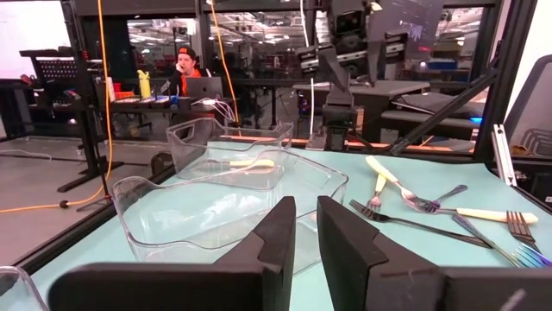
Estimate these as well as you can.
1. Tell me the distance from the viewpoint to the dark fork near (374, 216).
460 millimeters.
2. Could you work out how far sideways the hand needs to shift to line up with the dark fork near (374, 216)?
148 millimeters to the right.
3. Up or down relative to the camera picture to get the arm pointing at the dark fork near (374, 216)?
Down.
